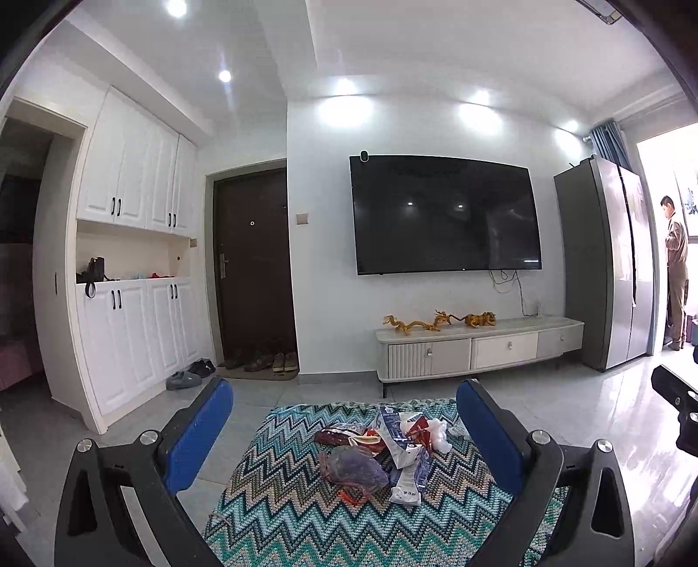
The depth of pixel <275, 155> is 2224 mm.
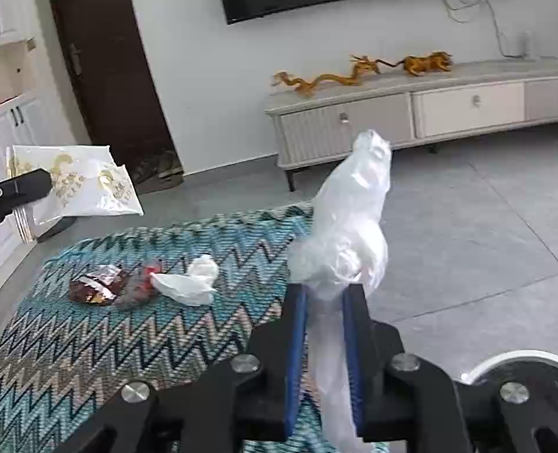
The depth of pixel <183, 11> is 1509 mm.
